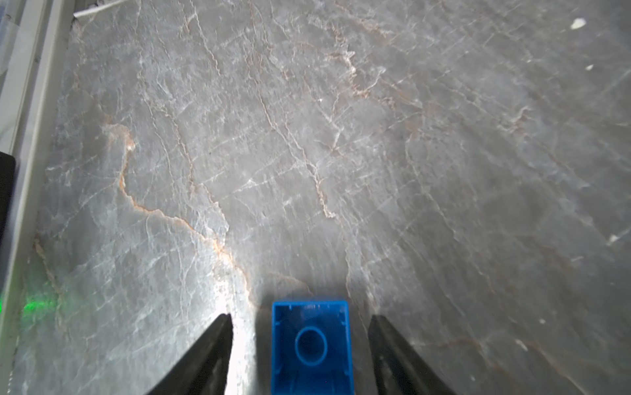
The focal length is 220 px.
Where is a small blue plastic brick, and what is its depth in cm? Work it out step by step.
Location: (312, 361)
Edge pixels: (272, 347), (350, 347)
Apparent size = 350 - 272 = 78 px
Actual size: about 3.1 cm
Depth = focal length * actual size / apparent size = 220 * 3.1 / 78 = 8.7 cm
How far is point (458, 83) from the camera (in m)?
0.138
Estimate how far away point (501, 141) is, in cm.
12.5
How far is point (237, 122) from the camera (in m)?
0.147
